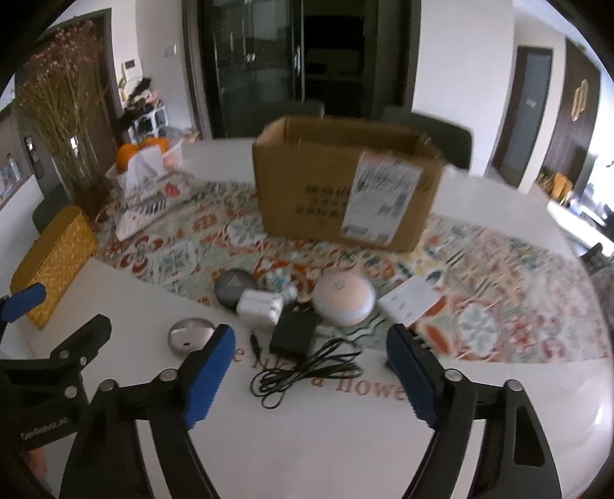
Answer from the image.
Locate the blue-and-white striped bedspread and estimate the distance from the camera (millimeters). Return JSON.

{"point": null, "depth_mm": null}

